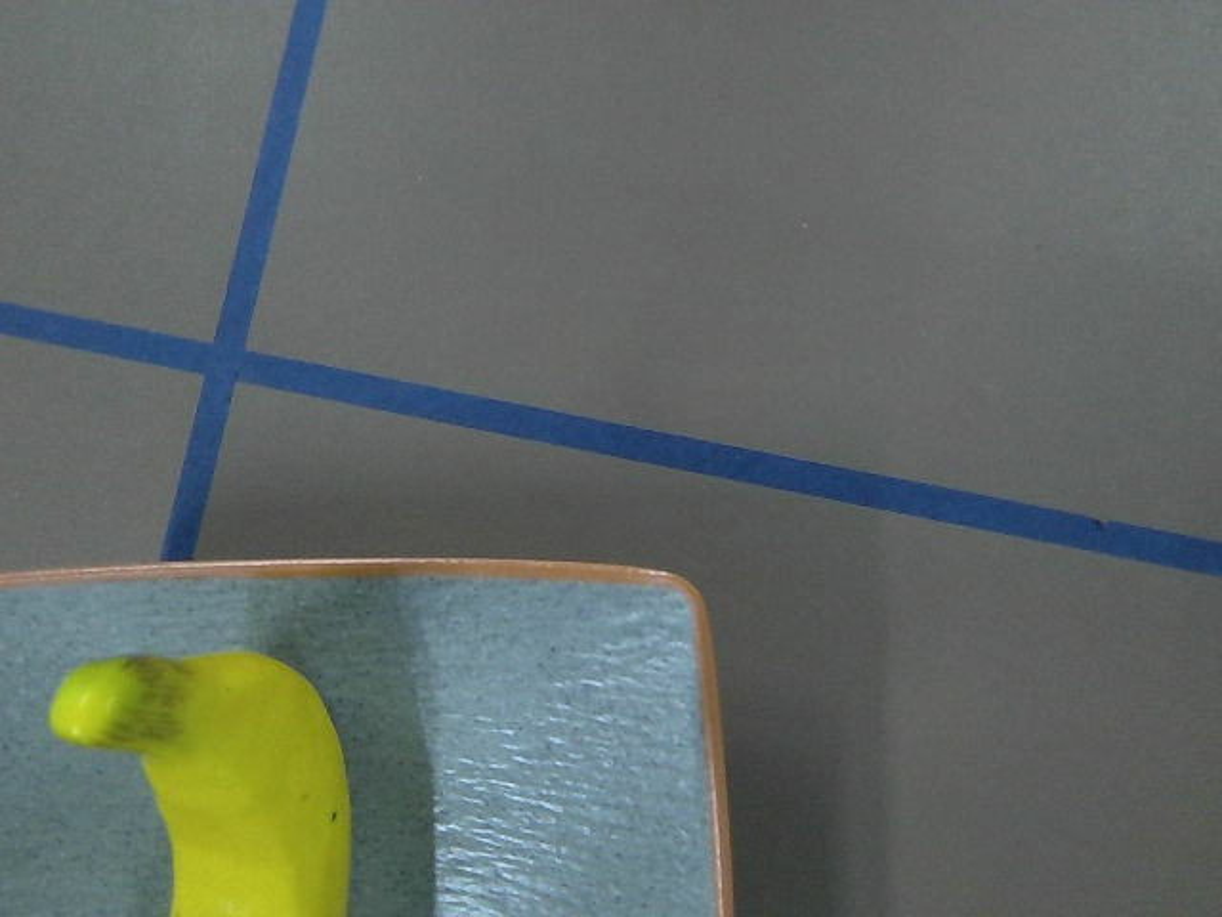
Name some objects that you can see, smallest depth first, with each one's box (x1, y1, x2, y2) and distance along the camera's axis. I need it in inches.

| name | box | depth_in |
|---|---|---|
| yellow banana | [50, 651, 351, 917] | 7.4 |
| gray tray | [0, 560, 729, 917] | 8.6 |

